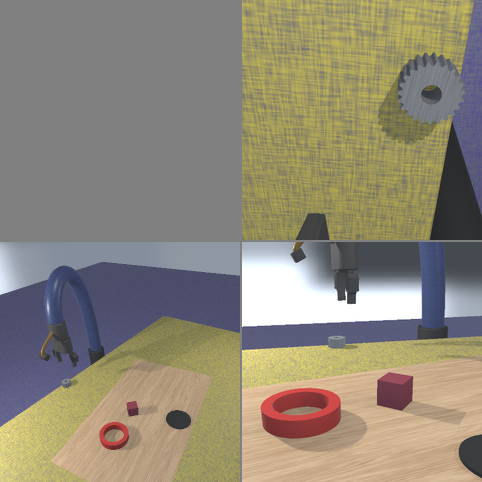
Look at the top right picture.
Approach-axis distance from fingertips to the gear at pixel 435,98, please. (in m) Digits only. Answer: 0.096
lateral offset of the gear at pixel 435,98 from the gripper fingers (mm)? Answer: 15 right
